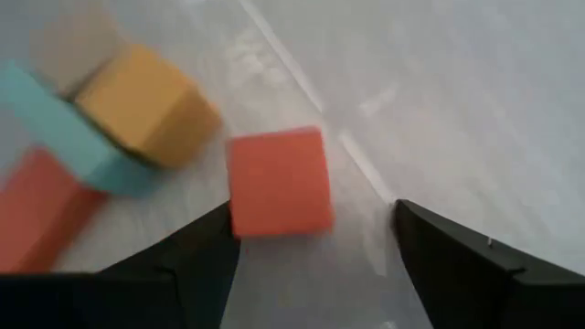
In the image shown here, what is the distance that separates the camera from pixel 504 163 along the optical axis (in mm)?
117

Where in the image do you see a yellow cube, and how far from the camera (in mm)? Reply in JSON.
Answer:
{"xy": [146, 104], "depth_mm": 98}

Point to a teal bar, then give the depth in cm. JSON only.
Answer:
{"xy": [55, 119], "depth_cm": 10.0}

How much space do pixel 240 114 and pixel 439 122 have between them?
8.4cm

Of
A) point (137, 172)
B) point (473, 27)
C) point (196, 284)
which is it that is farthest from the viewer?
point (473, 27)

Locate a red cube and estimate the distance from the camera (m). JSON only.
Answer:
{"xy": [278, 181], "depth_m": 0.087}

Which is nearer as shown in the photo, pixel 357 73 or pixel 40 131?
pixel 40 131

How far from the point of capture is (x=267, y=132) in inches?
5.03

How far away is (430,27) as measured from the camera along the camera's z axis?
5.22 inches

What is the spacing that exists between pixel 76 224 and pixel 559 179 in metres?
0.190

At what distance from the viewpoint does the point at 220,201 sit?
0.122 m

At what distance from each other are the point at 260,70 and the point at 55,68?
0.077 metres

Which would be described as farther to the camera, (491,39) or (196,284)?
(491,39)

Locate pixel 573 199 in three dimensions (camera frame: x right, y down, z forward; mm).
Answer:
(107, 14, 112)

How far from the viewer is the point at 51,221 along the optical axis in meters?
0.108

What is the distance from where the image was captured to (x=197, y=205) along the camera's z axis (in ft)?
0.401

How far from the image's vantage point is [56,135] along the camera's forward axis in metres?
0.099

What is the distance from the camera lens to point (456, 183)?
11.6 cm

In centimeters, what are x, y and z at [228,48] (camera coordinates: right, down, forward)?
(-3.0, -5.4, 13.8)
